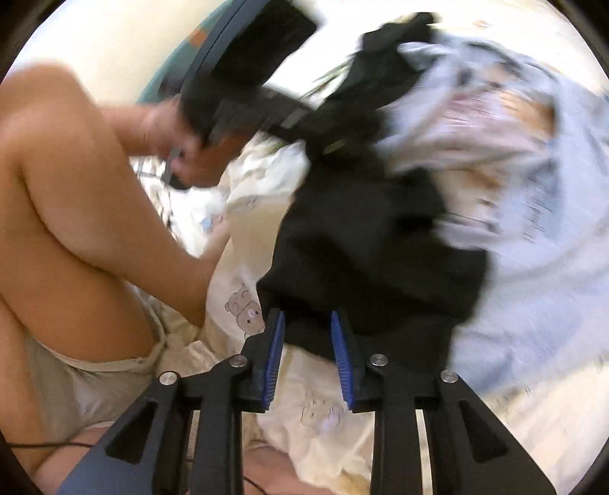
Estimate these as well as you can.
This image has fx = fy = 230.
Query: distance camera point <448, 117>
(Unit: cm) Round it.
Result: about 18 cm
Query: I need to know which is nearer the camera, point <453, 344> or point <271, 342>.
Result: point <271, 342>
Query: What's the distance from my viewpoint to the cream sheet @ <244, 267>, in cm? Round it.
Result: about 27 cm
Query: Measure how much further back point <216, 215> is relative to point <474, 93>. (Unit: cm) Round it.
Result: about 19 cm
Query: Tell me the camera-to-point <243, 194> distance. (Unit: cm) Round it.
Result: about 32 cm
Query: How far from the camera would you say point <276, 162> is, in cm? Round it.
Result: about 30 cm
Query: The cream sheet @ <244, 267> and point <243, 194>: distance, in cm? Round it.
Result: about 11 cm
